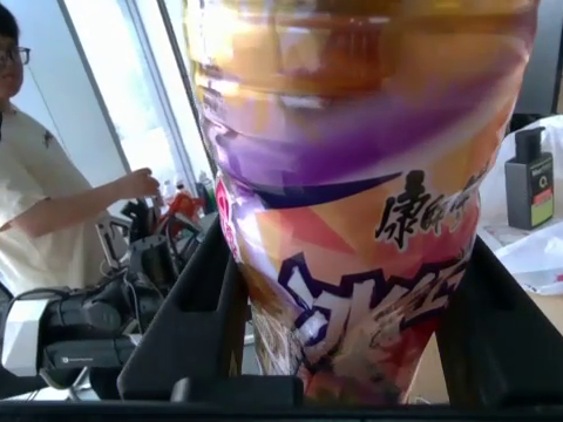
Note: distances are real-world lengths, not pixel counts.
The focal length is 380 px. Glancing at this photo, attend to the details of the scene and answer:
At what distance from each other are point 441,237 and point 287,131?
40 mm

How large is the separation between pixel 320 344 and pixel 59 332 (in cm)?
64.4

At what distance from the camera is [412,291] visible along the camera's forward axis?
0.085m

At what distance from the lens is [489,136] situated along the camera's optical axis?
6.9 cm

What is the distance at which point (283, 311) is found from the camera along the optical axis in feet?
0.298

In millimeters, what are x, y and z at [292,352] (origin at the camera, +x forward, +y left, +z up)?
(96, -3, -35)

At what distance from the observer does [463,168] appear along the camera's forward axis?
0.236ft

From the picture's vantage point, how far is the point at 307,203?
7.4cm

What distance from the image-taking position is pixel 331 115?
0.063 meters

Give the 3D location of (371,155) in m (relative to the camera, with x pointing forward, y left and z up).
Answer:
(0.067, -0.016, 0.010)

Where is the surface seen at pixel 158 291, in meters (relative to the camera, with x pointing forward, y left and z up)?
(0.593, 0.183, -0.121)

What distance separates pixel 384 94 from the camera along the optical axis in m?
0.060

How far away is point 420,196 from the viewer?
0.240 feet

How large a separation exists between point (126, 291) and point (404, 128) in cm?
59.1

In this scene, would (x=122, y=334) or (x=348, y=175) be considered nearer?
(x=348, y=175)

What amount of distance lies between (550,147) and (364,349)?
62.5 centimetres

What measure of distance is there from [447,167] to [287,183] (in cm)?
3.0

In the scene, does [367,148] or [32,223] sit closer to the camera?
[367,148]

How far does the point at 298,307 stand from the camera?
87mm

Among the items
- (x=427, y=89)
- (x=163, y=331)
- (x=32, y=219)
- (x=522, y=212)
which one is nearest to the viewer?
(x=427, y=89)

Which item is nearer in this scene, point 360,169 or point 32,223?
point 360,169

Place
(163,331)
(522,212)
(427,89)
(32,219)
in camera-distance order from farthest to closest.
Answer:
(32,219) → (522,212) → (163,331) → (427,89)
